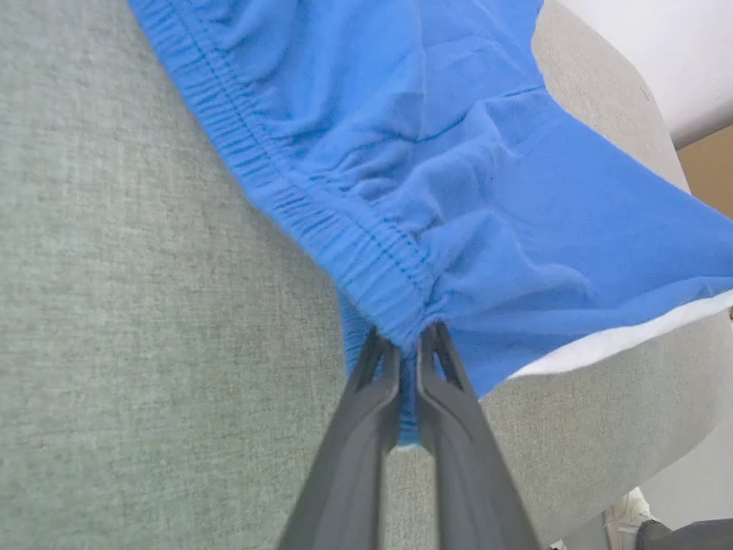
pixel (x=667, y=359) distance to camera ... 315 mm
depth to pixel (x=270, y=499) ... 135 mm
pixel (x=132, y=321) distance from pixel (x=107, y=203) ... 33 mm
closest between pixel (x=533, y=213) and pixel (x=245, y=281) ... pixel (x=245, y=281)
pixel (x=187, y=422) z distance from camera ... 127 mm
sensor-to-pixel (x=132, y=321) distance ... 124 mm
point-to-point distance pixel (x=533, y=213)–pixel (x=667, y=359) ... 213 mm
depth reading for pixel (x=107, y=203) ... 126 mm
